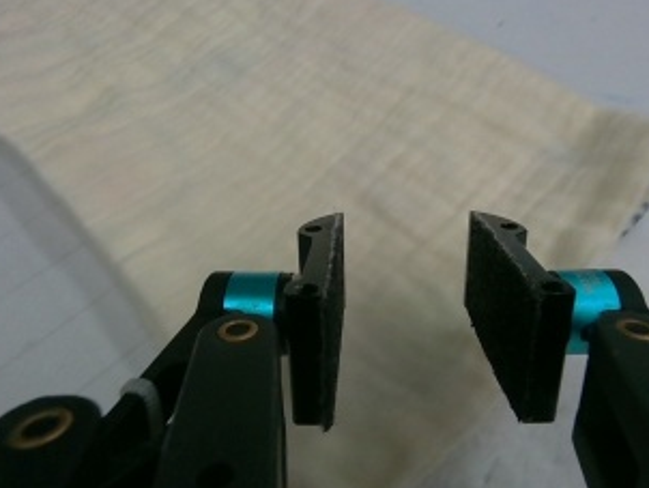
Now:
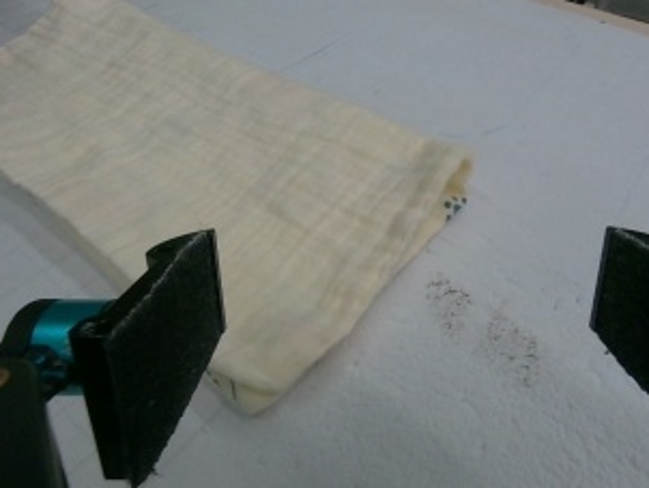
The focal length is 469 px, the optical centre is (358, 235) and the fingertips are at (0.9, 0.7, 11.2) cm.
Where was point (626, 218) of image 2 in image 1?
out of view
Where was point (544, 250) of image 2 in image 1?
out of view
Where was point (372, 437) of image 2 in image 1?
out of view
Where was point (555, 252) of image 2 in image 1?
out of view
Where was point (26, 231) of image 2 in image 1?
[18, 208]
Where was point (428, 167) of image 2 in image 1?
[612, 158]
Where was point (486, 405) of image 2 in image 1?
out of view
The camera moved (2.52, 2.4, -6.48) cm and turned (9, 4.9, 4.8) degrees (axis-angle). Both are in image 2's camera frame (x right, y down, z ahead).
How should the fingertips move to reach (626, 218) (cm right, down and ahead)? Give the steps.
Match in image 1: out of view, so can't triangulate
Depth ≈ 21.2 cm
Right of the camera = (x − centre x) × depth ÷ focal length = (626 − 358) × 21.2 ÷ 469 = 12.1 cm
Down from the camera = (y − centre y) × depth ÷ focal length = (218 − 235) × 21.2 ÷ 469 = -0.8 cm
Offset = (right, down, depth) − fingertips = (12.1, -0.8, 21.2) − (0.9, 0.7, 11.2) = (11.2, -1.5, 10.0) cm
Between the fingers? no
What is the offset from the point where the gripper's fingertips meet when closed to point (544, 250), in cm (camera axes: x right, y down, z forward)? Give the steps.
Match in image 1: out of view, so can't triangulate
Depth ≈ 19.8 cm
Right of the camera = (x − centre x) × depth ÷ focal length = (544 − 358) × 19.8 ÷ 469 = 7.9 cm
Down from the camera = (y − centre y) × depth ÷ focal length = (250 − 235) × 19.8 ÷ 469 = 0.6 cm
Offset = (right, down, depth) − fingertips = (7.9, 0.6, 19.8) − (0.9, 0.7, 11.2) = (7.0, -0.1, 8.6) cm
Between the fingers? no
